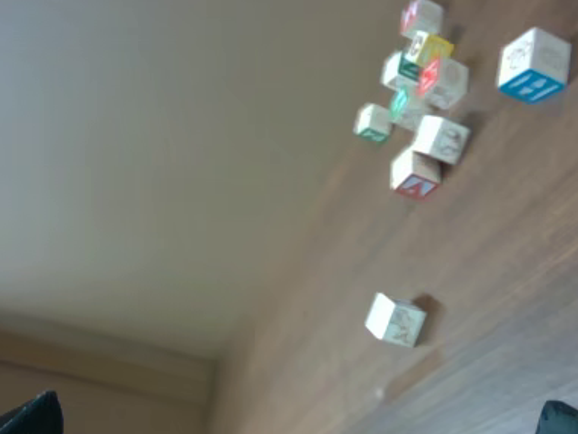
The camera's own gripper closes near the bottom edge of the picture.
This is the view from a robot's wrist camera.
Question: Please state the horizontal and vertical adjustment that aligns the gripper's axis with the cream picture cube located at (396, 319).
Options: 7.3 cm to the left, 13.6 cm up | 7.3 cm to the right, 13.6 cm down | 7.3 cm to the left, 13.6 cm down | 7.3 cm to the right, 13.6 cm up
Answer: 7.3 cm to the right, 13.6 cm down

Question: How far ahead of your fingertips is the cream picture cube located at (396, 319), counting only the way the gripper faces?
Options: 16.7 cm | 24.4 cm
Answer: 24.4 cm

